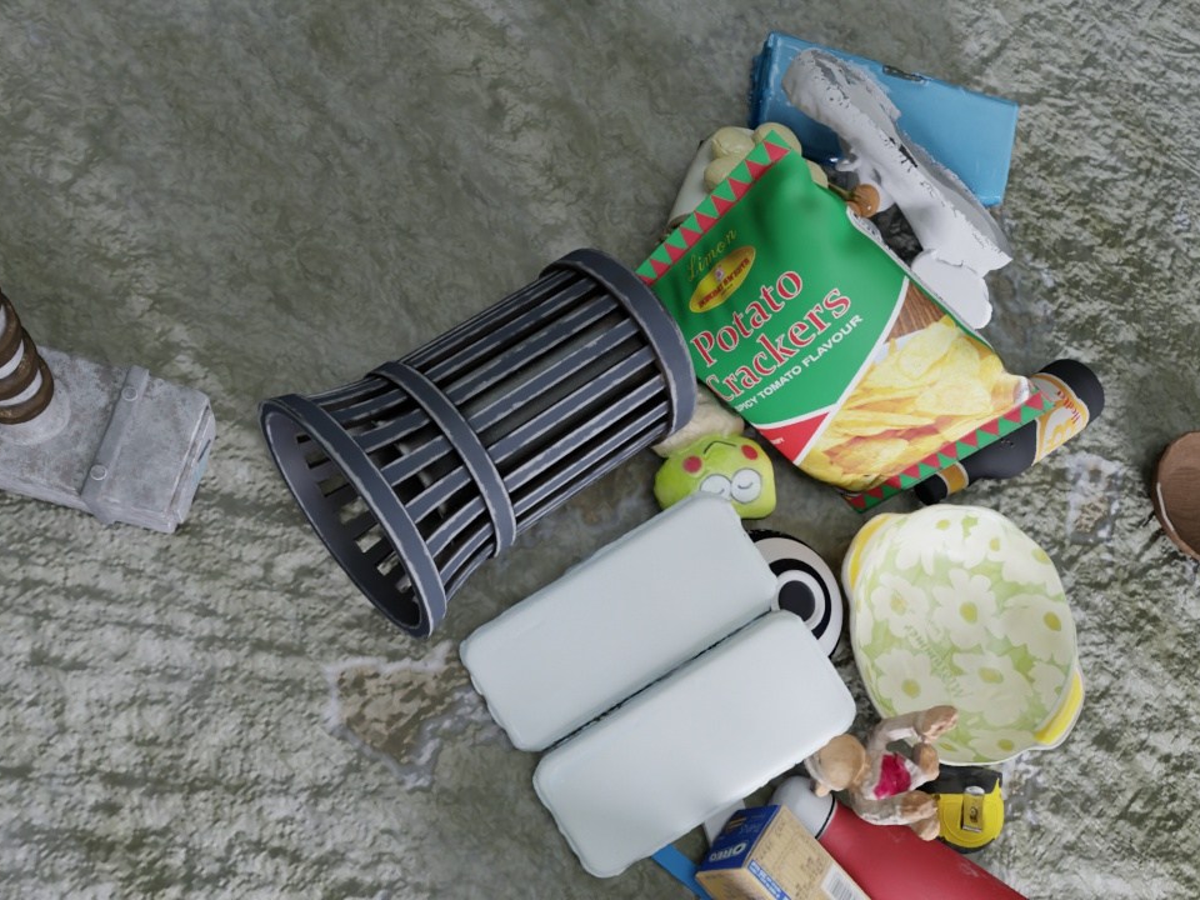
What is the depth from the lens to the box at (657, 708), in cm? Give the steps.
Edge pixels: (535, 791), (802, 621)
Real size parallel to the image plane: about 20.6 cm
Apparent size = sqrt((802 - 535)^2 + (791 - 621)^2) = 317 px
Focal length: about 1150 px
Distance from the camera = focal length * real size / apparent size = 1150 * 20.6 / 317 = 74.7 cm
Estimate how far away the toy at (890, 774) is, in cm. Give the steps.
Edge pixels: (804, 765), (939, 765)
Real size parallel to the image plane: about 9.0 cm
Apparent size = 939 - 804 = 135 px
Distance from the camera = focal length * real size / apparent size = 1150 * 9.0 / 135 = 76.7 cm
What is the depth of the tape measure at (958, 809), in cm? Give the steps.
Edge pixels: (963, 766), (963, 853)
Real size parallel to the image plane: about 6.4 cm
Apparent size = 853 - 766 = 87 px
Distance from the camera = focal length * real size / apparent size = 1150 * 6.4 / 87 = 84.6 cm
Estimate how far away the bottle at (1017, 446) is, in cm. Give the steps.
Edge pixels: (930, 504), (1089, 366)
Real size parallel to the image plane: about 16.7 cm
Apparent size = sqrt((1089 - 930)^2 + (504 - 366)^2) = 211 px
Distance from the camera = focal length * real size / apparent size = 1150 * 16.7 / 211 = 91.0 cm
